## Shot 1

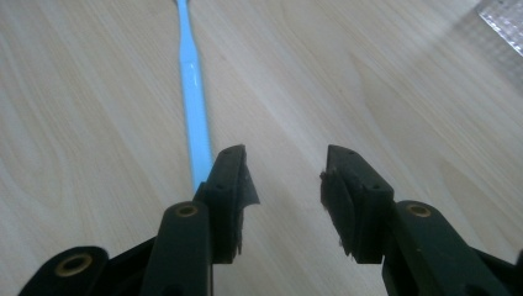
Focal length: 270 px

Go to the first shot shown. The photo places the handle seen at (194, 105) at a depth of 16 cm.
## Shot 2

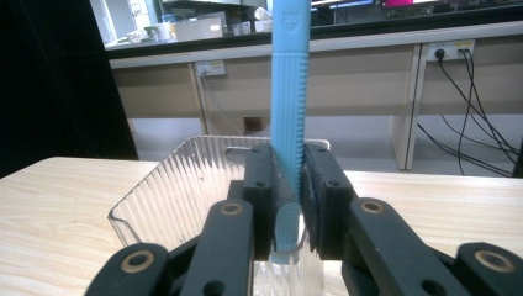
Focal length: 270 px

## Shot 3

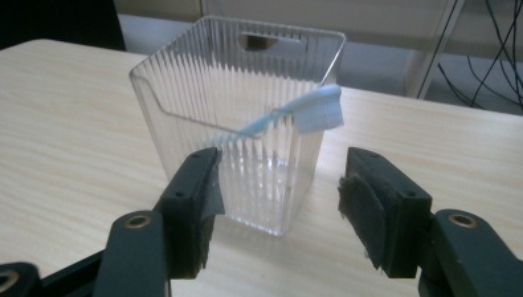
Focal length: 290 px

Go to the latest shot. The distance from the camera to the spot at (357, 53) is 212 cm.
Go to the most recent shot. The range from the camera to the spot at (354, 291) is 17 cm.
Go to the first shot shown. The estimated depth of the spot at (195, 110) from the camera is 16 cm.
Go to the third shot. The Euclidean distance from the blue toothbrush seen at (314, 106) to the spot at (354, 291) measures 12 cm.
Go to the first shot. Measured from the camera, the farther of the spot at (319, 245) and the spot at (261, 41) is the spot at (261, 41).
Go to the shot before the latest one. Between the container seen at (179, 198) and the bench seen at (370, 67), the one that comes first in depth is the container.
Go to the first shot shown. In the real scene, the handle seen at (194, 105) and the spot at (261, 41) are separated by 7 cm, point to point.
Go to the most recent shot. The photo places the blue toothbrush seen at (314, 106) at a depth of 11 cm.
